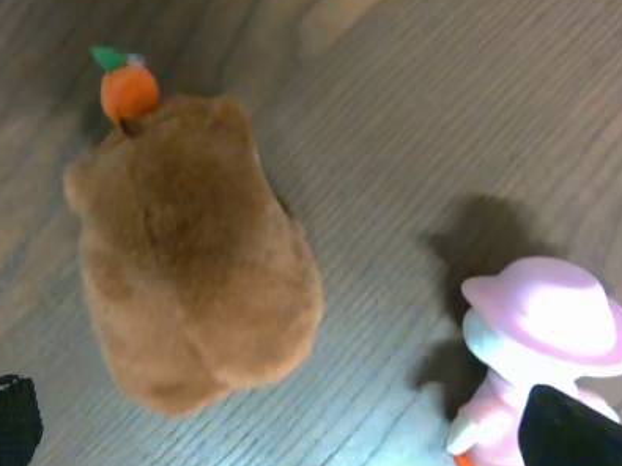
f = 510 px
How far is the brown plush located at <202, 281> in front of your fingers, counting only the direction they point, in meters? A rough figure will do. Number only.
0.06
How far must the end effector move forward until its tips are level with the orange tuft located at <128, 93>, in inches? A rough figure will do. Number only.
4
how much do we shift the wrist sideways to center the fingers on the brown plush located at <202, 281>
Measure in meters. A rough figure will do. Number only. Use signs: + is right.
-0.02
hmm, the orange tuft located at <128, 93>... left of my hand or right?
left
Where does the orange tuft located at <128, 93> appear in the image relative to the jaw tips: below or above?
above
